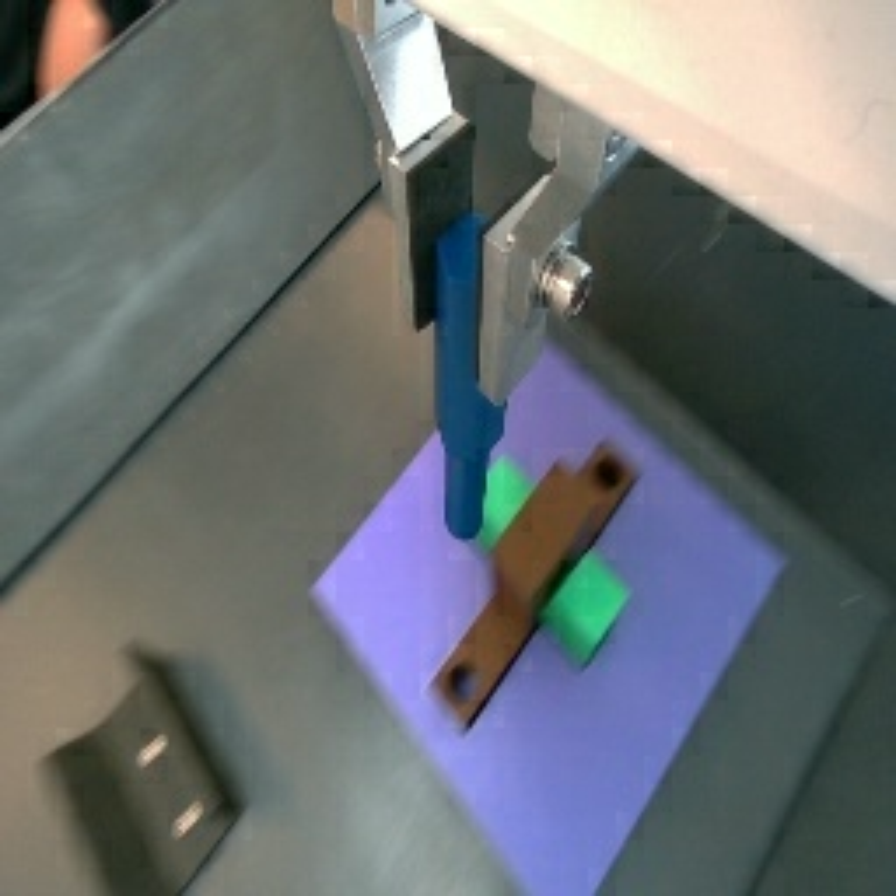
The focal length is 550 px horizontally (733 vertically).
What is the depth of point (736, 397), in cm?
42.1
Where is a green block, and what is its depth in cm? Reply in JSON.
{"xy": [593, 614], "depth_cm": 31.3}
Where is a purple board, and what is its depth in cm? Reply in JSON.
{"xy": [684, 579], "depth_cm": 36.6}
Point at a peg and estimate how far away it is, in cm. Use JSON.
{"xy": [460, 407], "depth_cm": 15.5}
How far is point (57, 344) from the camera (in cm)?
47.7
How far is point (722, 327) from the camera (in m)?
0.406
